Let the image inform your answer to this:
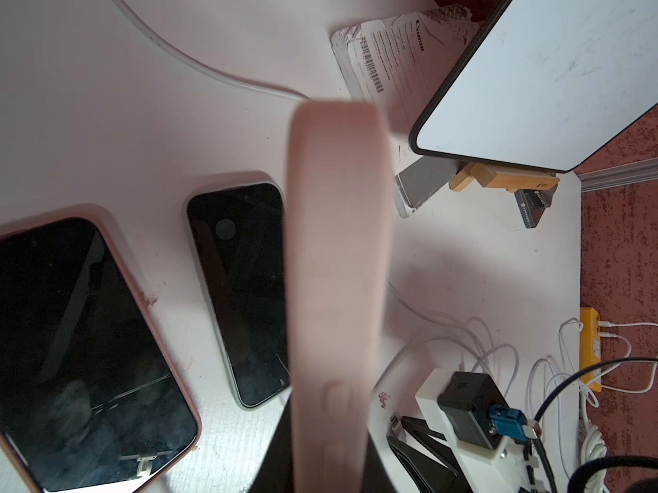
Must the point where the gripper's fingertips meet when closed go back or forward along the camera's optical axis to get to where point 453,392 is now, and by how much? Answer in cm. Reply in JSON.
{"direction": "forward", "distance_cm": 9.2}

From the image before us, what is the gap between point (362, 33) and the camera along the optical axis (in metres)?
0.268

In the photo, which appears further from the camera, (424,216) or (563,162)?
(563,162)

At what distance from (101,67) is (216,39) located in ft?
0.263

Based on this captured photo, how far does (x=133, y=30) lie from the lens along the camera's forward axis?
0.175m

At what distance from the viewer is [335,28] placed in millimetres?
271

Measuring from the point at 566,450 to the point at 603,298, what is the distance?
0.323 metres

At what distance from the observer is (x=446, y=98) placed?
0.212 metres

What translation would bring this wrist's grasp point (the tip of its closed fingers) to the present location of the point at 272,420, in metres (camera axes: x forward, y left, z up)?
(0.117, 0.041, -0.076)

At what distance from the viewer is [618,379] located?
0.592 m

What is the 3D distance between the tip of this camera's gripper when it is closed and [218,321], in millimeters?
115

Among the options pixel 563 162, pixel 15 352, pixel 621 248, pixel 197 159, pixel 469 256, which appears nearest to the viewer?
pixel 15 352

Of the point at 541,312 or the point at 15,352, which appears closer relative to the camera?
the point at 15,352

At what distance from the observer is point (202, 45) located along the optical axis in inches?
7.82

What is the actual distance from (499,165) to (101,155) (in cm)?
38.7

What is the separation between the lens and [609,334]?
0.614 metres

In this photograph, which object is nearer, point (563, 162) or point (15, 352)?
point (15, 352)

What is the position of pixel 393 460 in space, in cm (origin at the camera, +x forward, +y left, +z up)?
(28.1, -6.4, -20.2)

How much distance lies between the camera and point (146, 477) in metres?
0.157

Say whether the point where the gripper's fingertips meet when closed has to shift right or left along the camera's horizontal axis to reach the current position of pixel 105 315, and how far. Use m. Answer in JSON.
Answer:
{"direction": "left", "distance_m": 0.122}

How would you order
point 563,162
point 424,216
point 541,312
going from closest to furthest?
point 424,216, point 563,162, point 541,312

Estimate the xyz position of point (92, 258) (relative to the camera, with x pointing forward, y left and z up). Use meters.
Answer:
(0.149, 0.131, -0.006)

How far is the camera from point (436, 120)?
0.751 feet

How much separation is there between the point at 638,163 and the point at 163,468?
965 mm

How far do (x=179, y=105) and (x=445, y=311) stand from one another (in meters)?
0.334

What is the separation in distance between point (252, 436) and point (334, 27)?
0.345 metres

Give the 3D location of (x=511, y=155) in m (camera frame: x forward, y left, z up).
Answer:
(0.335, -0.216, 0.101)
